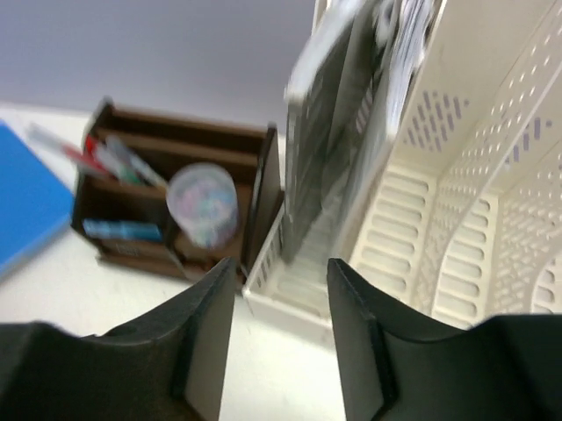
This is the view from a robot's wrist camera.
camera-to-surface at 168,126 distance:
351mm
straight-line distance the surface at 154,276 to the surface at 168,126:
176mm
distance from camera to the surface at 154,276:
406mm
the surface at 517,39 to the surface at 463,311 straight line:
267mm
the surface at 369,19 depth from viewpoint:
244mm
Distance (the surface at 126,352, the surface at 369,19):
264mm
the surface at 126,352 z distance from camera:
47mm
the surface at 463,311 camera distance:
375mm
